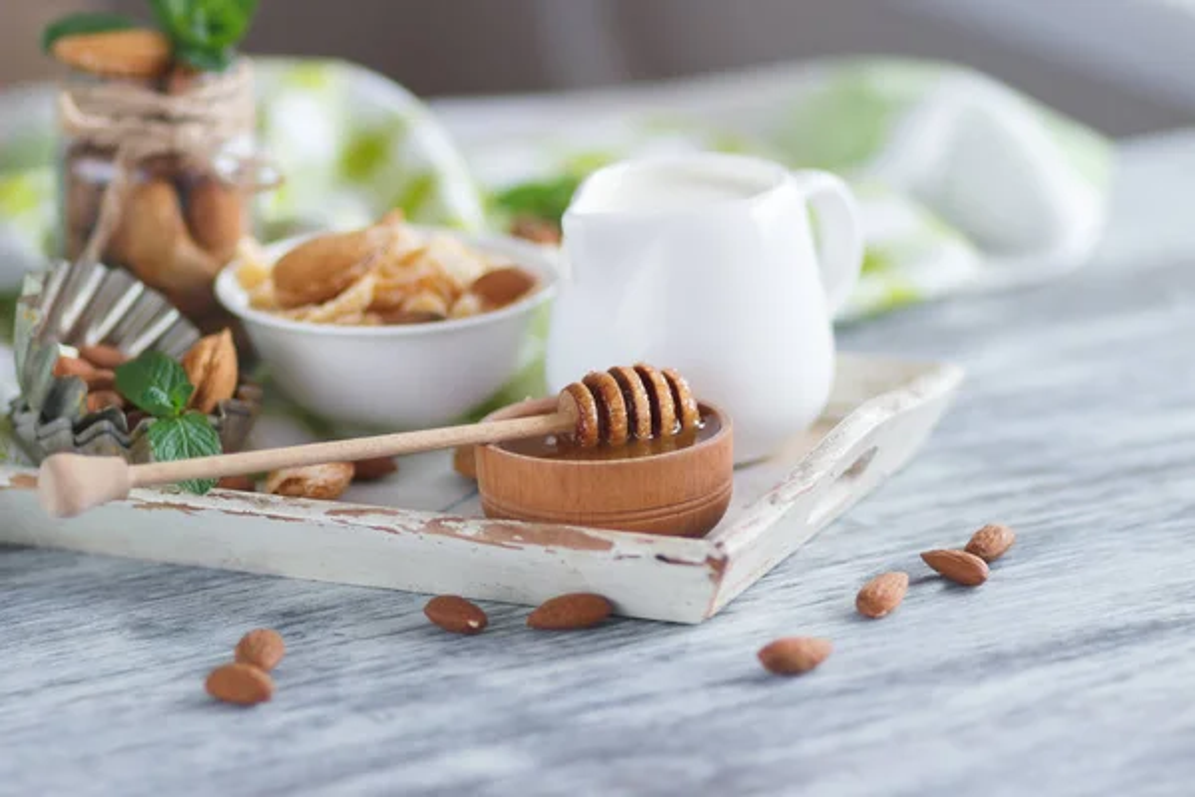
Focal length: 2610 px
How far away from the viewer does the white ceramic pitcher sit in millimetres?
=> Approx. 684 millimetres.
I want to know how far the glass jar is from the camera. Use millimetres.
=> Approx. 779 millimetres.
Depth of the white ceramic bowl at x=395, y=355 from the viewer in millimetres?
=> Approx. 726 millimetres.
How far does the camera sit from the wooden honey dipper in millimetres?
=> Approx. 642 millimetres.
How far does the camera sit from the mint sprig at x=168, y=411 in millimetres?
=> Approx. 685 millimetres.
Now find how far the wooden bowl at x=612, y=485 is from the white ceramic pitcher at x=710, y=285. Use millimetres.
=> Approx. 76 millimetres.
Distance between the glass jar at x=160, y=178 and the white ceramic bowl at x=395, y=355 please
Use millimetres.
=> Approx. 106 millimetres.
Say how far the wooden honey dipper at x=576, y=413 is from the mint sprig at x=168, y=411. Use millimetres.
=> Approx. 116 millimetres.
